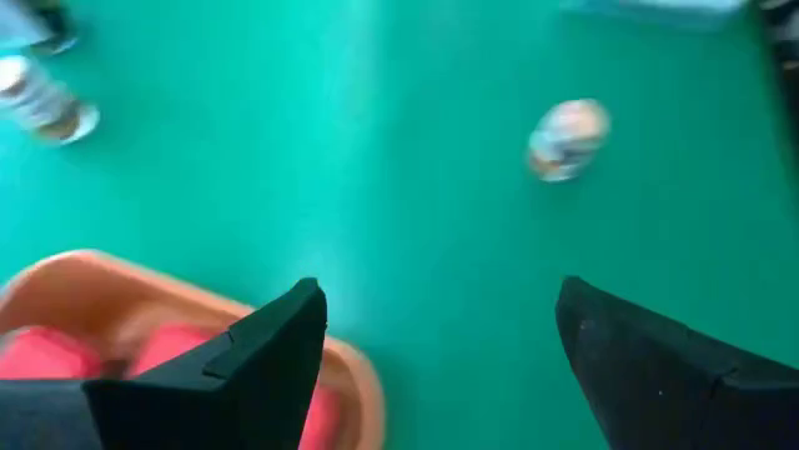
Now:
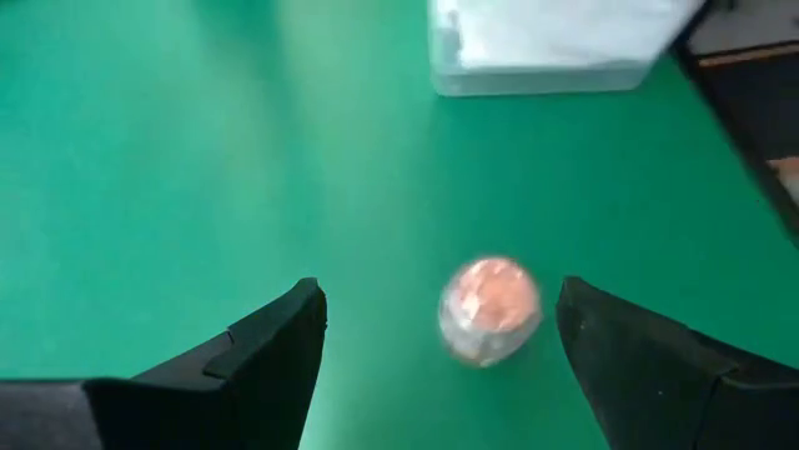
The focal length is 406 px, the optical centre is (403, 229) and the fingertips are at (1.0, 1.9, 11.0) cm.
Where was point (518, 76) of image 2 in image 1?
[624, 7]
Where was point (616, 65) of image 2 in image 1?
[699, 11]
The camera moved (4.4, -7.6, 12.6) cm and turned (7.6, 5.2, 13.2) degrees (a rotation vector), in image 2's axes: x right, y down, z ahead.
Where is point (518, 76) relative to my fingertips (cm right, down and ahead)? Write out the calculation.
Same point in image 1: (624, 7)
Lens distortion: small, but the shift is too small to rely on once the turn is undone
Estimated depth ≈ 28.3 cm
Right of the camera = (x − centre x) × depth / focal length = (518 − 403) × 28.3 / 406 = 8.0 cm
Down from the camera = (y − centre y) × depth / focal length = (76 − 229) × 28.3 / 406 = -10.7 cm
From the fingertips = (right, down, depth) − fingertips = (8.0, -10.7, 28.3) − (1.0, 1.9, 11.0) = (7.0, -12.6, 17.3) cm
Between the fingers? no
